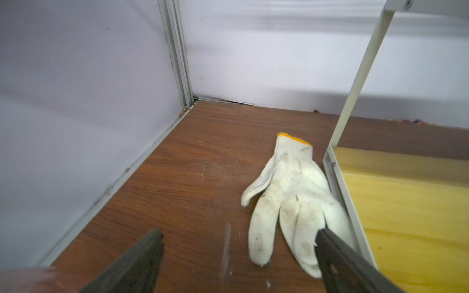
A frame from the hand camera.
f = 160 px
In this wrist-cam shot, is the white glove @ 289,198 on the left or the right side of the fingers? Answer in JSON.
Answer:
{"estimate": "right"}
How far off is the white glove @ 289,198 from whoever took this picture in meters? Round it. Answer in JSON.
Answer:
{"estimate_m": 0.21}
